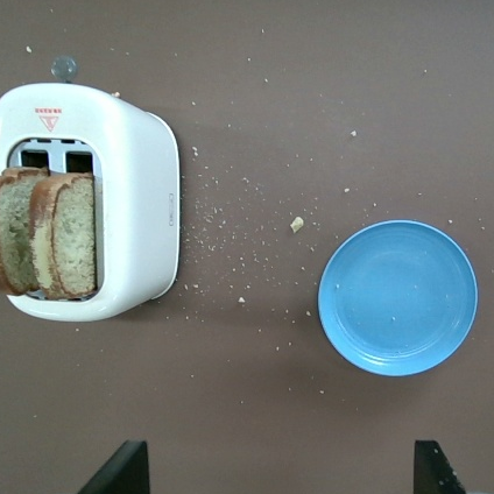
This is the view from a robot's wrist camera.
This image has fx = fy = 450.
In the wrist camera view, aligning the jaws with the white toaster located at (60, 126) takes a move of 22 centimetres left and 18 centimetres up.
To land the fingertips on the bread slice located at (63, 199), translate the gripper 19 centimetres left, 11 centimetres up and 21 centimetres forward.
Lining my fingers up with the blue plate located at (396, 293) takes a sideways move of 12 centimetres right.
